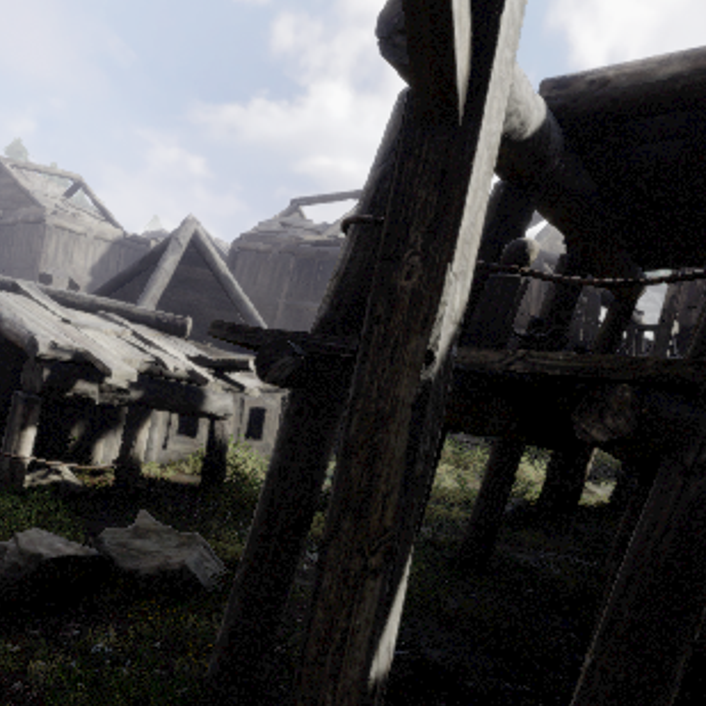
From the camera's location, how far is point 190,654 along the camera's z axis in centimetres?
638

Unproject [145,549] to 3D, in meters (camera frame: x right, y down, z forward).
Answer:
(-2.54, 2.42, 8.48)

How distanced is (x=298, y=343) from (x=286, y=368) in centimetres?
23

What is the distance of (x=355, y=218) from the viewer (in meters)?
5.08

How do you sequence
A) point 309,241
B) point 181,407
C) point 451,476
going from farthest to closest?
point 309,241, point 451,476, point 181,407

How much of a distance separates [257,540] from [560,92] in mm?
4803

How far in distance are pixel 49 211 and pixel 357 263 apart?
116 feet

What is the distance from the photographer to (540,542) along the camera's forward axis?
13495 mm

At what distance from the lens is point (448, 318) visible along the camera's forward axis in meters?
2.77

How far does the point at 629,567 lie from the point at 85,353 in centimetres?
837

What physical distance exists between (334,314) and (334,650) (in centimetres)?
279

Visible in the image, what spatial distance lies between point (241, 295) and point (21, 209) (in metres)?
23.3

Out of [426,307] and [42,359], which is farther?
[42,359]

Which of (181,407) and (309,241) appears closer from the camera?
(181,407)

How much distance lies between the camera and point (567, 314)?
36.6 ft

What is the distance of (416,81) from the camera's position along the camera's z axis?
270 cm

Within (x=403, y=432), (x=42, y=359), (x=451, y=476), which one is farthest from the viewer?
(x=451, y=476)

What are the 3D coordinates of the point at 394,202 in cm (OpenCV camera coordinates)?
(13, -53, 280)

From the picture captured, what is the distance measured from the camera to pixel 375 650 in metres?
2.59

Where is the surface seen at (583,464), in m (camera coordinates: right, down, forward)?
(5.06, 2.63, 17.63)

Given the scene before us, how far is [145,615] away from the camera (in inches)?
279

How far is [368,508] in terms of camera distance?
8.75ft

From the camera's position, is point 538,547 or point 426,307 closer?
point 426,307
